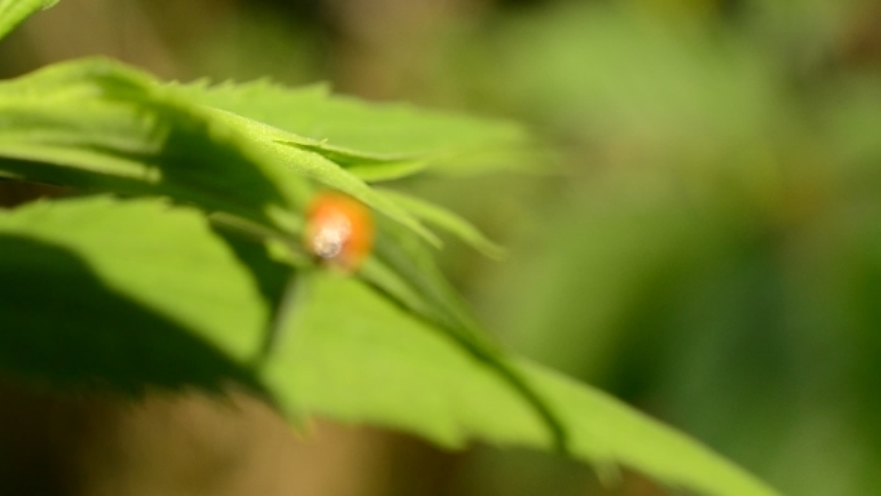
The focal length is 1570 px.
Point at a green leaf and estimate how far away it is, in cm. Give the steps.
Pixel: (360, 123)
Edges: (172, 87), (521, 147)
Span in pixels = sqrt((521 - 172)**2 + (147 - 87)**2) = 354 px
Real span ~ 2.5 cm
Distance = focal length * real span / span in pixels = 1570 * 2.5 / 354 = 11.1 cm
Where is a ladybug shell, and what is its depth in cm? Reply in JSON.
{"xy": [339, 230], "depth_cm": 10.8}
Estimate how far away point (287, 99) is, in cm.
10.9
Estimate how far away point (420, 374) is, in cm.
12.2
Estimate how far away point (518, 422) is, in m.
0.124
